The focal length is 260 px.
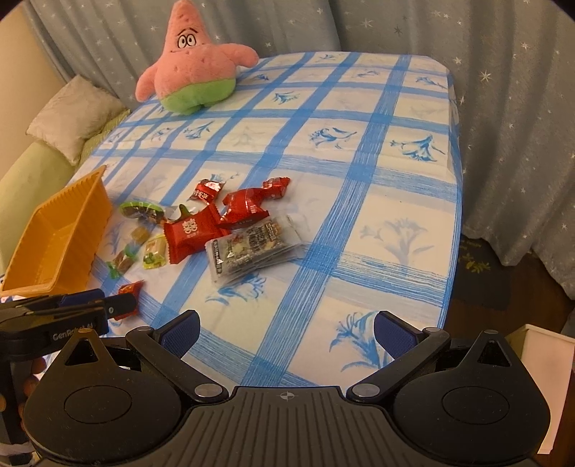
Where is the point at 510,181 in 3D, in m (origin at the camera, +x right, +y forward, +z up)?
(0.715, 0.619, 0.217)

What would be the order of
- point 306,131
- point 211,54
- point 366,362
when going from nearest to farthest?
point 366,362 < point 306,131 < point 211,54

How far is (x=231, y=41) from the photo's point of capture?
642 millimetres

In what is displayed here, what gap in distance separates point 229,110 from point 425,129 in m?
0.34

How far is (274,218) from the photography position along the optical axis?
24.5 cm

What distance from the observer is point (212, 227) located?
0.27 m

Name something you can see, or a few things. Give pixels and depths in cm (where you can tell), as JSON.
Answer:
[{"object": "white box", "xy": [546, 377]}, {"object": "orange tray", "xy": [58, 236], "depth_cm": 39.8}, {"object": "pink star plush", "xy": [193, 68], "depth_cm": 38.2}, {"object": "clear flat pack", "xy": [251, 247]}]

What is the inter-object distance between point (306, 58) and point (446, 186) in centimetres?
50.5

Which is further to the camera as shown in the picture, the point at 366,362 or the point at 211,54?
the point at 211,54

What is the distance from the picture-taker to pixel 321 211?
0.26 meters

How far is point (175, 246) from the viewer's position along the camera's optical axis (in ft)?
0.84

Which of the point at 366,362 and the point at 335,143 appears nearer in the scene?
the point at 366,362

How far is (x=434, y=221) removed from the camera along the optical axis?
8.71 inches

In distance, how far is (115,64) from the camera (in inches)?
33.62

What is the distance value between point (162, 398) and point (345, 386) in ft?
0.50

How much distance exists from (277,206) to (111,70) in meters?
1.32

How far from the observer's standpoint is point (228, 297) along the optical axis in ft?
0.77

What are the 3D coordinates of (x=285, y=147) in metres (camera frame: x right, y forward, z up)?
(-0.002, 0.332, 0.132)
